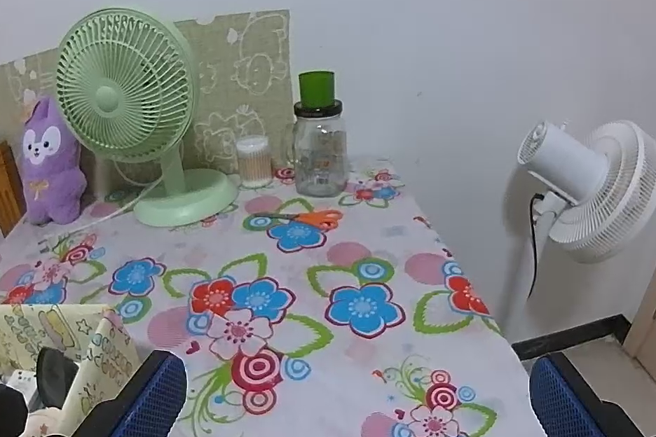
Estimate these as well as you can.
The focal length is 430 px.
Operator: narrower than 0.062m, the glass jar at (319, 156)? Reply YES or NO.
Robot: NO
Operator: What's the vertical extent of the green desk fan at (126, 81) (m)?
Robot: 0.303
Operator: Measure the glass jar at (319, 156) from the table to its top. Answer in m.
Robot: 0.135
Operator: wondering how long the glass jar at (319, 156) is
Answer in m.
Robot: 0.137
